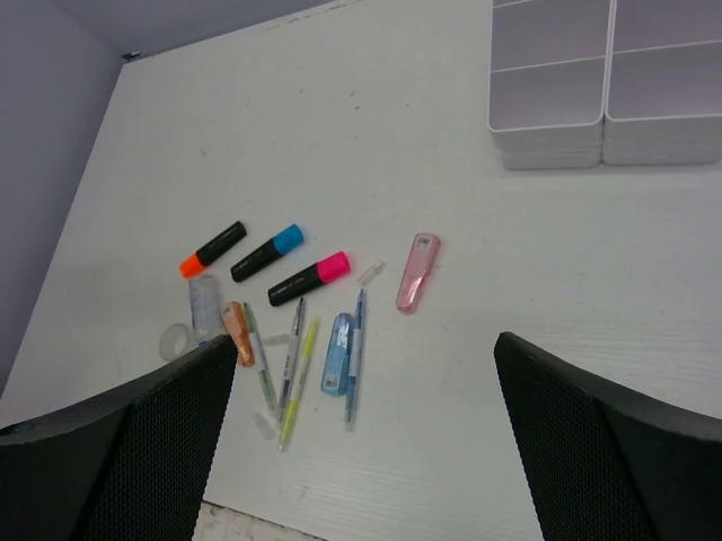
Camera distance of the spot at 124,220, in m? Approx. 0.709m.
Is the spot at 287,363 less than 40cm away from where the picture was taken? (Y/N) N.
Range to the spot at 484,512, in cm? Approx. 36.6cm.
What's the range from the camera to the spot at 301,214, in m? Approx. 0.553m.
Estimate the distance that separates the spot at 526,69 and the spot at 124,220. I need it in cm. Approx. 63.1cm.
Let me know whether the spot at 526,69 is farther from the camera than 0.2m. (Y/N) Y.
